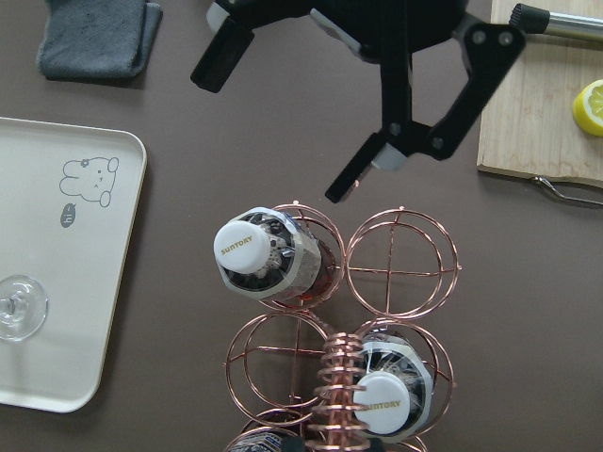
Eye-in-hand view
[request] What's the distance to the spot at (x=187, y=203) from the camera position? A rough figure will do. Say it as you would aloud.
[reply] Four hundred ninety-five millimetres
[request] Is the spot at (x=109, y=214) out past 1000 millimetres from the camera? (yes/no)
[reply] No
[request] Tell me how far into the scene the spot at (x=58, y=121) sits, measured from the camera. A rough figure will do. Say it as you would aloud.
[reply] Five hundred nineteen millimetres
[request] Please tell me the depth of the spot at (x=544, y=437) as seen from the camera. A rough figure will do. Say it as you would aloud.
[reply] Four hundred thirty-six millimetres
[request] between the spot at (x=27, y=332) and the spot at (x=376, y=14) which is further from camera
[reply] The spot at (x=27, y=332)
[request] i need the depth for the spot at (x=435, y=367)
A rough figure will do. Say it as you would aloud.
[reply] Four hundred fifty-one millimetres
